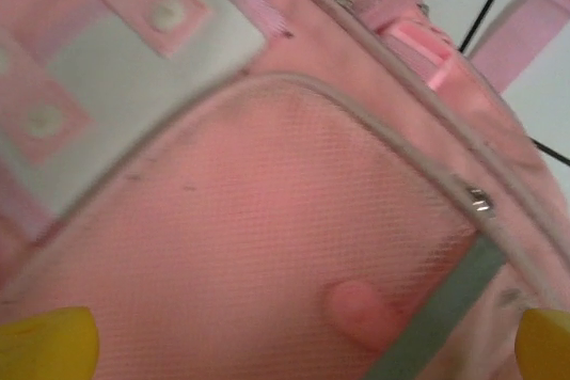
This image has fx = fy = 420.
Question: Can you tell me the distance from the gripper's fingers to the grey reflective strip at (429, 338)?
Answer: 1.5 inches

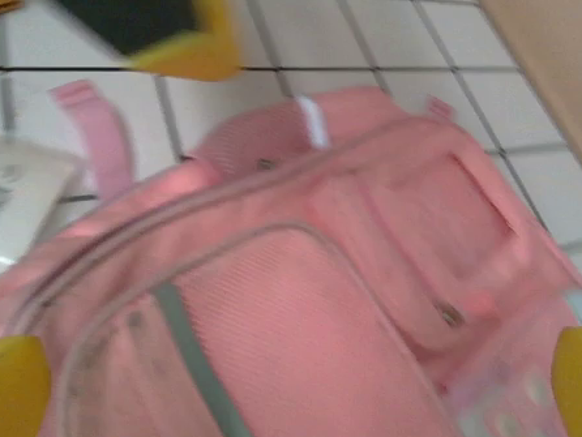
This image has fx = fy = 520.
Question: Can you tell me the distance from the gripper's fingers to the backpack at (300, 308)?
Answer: 5.7 inches

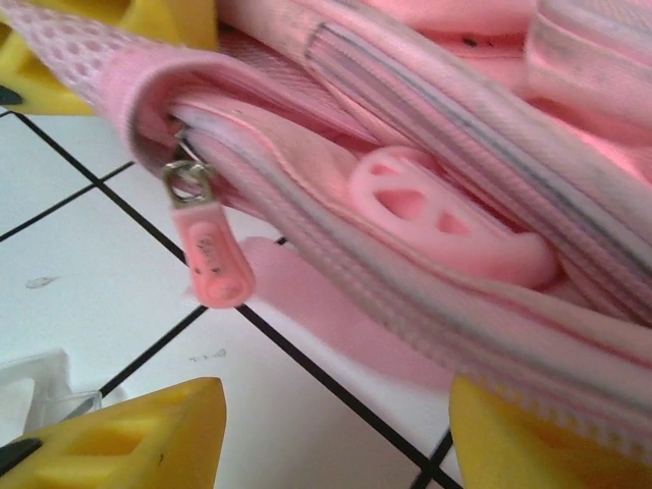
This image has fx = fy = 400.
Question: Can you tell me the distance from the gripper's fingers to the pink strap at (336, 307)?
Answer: 2.7 inches

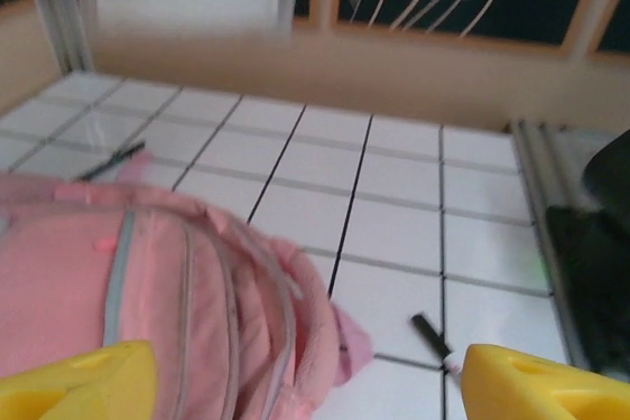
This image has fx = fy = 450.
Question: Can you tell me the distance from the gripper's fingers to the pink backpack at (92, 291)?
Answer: 10.0 inches

